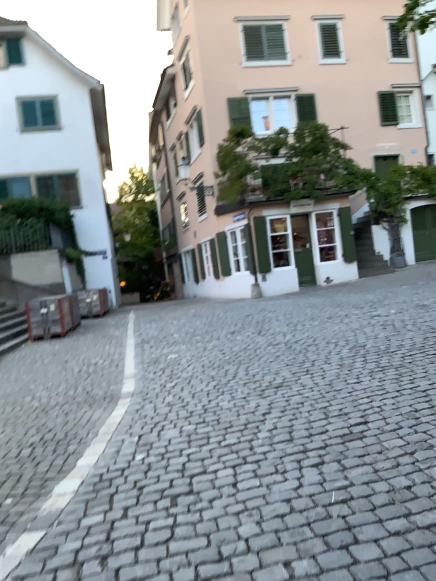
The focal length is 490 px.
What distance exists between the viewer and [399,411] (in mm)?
3744

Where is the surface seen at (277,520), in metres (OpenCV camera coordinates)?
(0.31, 1.20, 2.49)

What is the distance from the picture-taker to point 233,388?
4953 millimetres

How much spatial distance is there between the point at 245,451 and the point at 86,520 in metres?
1.15

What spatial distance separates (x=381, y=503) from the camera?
8.29 feet

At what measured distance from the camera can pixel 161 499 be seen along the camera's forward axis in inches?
114

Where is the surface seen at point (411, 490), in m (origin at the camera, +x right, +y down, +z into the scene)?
(1.05, 1.11, 2.63)

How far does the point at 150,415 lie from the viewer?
177 inches

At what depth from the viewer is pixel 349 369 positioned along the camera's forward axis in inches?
195

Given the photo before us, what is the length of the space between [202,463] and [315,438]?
826 mm

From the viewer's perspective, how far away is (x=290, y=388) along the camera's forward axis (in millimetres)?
4680

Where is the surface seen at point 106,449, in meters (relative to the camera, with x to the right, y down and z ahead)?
(-0.87, 1.30, 3.84)

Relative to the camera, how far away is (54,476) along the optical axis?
3.46 metres

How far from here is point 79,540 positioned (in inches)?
100
